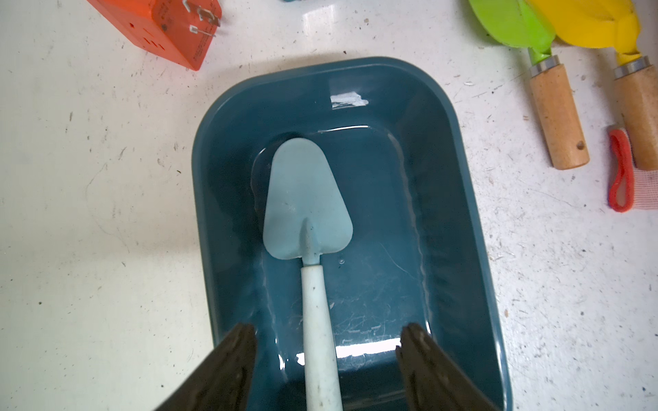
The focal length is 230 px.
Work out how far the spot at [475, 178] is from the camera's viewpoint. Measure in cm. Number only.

20.8

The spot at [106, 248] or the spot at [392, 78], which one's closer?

spot at [392, 78]

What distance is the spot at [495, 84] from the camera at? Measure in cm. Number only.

21.4

